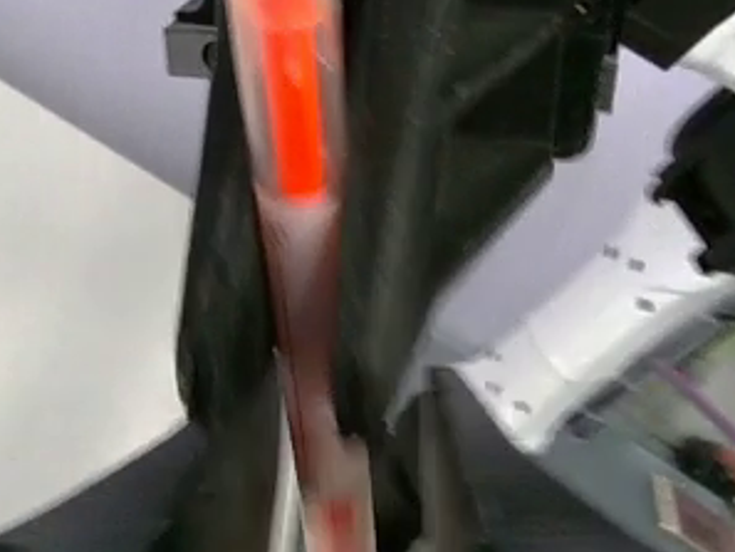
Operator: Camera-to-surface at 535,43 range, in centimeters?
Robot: 14.8cm.
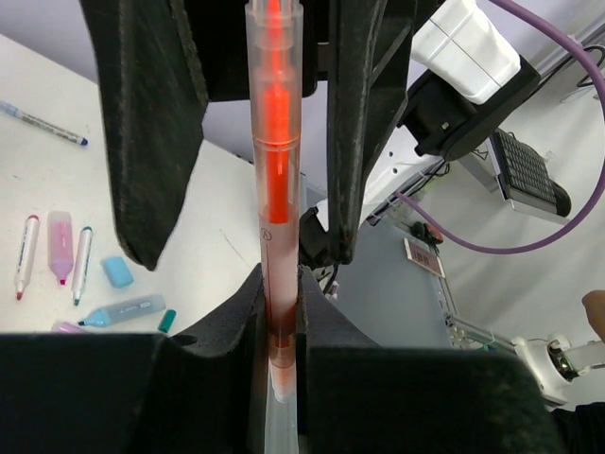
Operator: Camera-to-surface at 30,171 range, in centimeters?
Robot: 49.4cm.
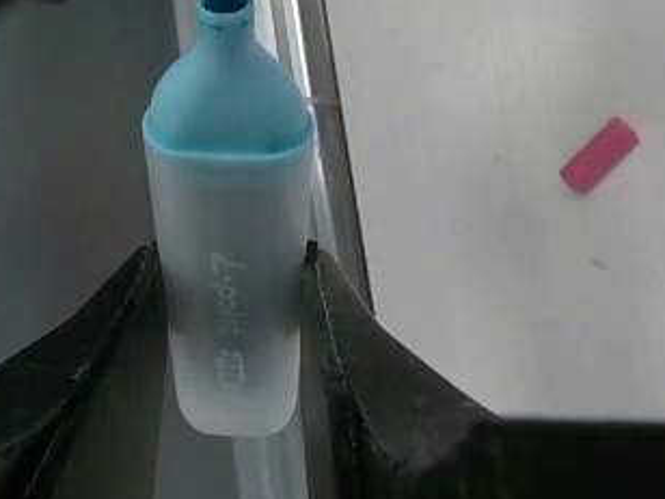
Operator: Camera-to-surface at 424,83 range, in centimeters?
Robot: 38.3cm.
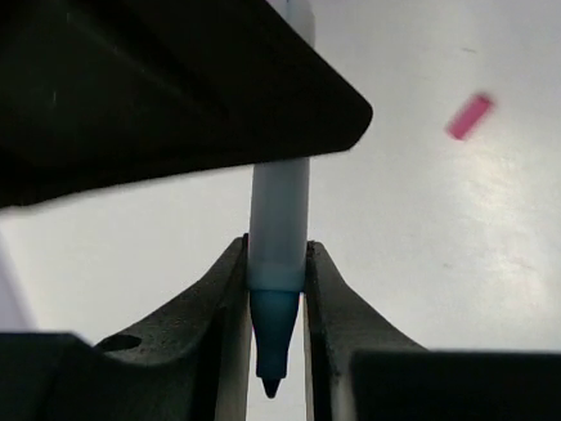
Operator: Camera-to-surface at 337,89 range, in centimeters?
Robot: 11.0cm.
